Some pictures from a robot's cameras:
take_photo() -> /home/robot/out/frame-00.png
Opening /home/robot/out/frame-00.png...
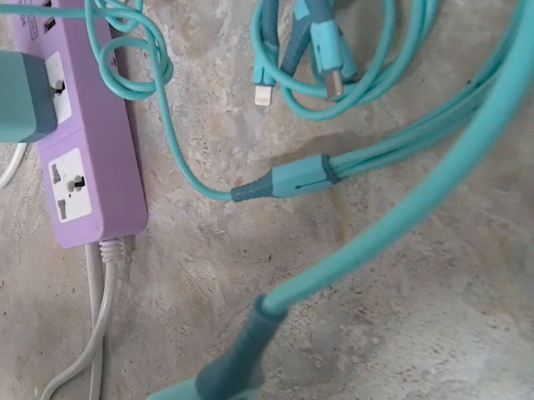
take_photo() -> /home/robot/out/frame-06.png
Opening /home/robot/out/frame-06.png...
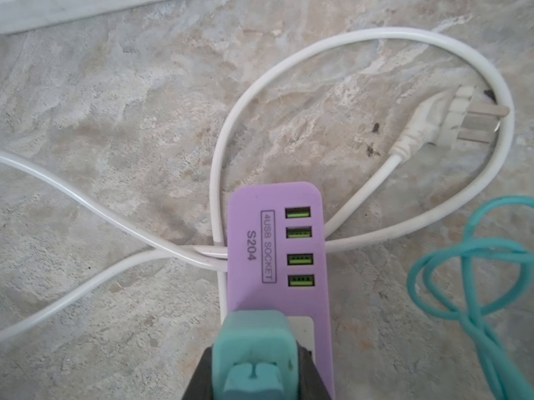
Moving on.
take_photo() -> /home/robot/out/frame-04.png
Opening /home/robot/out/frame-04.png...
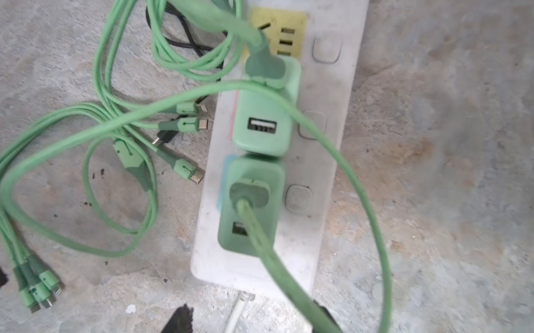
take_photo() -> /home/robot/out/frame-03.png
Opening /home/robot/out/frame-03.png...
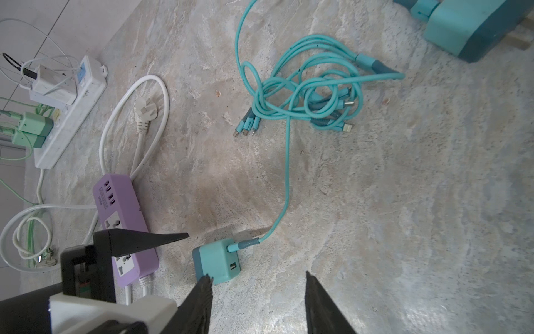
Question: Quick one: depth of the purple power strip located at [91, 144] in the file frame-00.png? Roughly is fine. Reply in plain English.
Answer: The camera is 229 mm from the purple power strip located at [91, 144] in the file frame-00.png.

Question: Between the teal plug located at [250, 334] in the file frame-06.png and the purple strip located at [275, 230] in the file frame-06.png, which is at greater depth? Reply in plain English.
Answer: I'd go with the purple strip.

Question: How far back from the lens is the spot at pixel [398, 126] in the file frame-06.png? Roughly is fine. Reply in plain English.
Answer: 186 mm from the camera.

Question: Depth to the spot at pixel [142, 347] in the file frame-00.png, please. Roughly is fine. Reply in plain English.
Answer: I'd estimate 259 mm.

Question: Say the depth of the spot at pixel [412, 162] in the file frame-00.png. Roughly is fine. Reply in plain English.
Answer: That's 158 mm.

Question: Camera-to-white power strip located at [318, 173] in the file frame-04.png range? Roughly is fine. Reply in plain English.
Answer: Depth: 162 mm.

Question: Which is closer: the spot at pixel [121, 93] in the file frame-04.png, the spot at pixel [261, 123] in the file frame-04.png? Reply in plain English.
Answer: the spot at pixel [261, 123] in the file frame-04.png

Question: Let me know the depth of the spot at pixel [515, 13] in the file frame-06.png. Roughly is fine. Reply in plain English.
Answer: It's 205 mm away.

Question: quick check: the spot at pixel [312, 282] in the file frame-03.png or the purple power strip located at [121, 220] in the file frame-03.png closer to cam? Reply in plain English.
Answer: The spot at pixel [312, 282] in the file frame-03.png.

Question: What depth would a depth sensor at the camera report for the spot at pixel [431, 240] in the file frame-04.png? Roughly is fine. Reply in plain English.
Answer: The spot at pixel [431, 240] in the file frame-04.png sits about 185 mm away.

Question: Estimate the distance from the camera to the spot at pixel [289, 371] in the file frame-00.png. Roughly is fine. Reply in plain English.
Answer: Its depth is about 190 mm.

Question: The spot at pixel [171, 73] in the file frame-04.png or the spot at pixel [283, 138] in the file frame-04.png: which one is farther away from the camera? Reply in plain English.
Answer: The spot at pixel [171, 73] in the file frame-04.png lies farther out.

